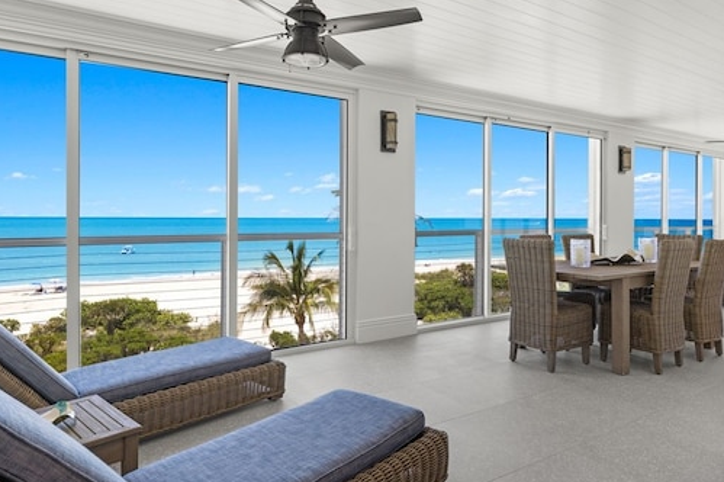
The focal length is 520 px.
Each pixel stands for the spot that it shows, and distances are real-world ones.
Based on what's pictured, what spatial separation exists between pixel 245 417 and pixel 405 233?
2.71 meters

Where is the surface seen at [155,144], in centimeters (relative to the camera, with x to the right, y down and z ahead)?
(-215, -101, 539)

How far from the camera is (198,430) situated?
3037 millimetres

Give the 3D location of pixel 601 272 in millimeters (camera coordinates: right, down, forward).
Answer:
(1937, 249, 4188)

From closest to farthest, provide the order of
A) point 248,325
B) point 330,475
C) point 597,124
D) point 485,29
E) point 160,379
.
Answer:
point 330,475
point 160,379
point 485,29
point 248,325
point 597,124

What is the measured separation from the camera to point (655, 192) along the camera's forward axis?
8253 millimetres

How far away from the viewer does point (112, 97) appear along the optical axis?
5207 mm

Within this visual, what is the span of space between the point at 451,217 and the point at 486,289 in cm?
99

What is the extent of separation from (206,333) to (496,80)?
3728 millimetres

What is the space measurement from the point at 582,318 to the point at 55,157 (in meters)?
4.33

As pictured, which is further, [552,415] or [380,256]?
[380,256]

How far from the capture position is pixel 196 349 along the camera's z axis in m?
3.47

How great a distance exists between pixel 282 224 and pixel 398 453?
305 centimetres

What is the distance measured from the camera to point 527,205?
23.0 ft

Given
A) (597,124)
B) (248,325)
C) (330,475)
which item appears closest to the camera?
(330,475)

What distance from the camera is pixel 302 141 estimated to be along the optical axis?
18.6 ft

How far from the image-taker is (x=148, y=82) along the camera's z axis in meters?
5.65

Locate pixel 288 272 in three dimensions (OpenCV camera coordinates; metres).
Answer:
(-0.69, 0.29, 4.89)

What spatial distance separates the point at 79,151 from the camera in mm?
3717

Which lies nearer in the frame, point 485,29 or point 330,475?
point 330,475

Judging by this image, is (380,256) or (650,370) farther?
(380,256)

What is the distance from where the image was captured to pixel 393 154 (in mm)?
5223

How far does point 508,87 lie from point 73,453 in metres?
5.28
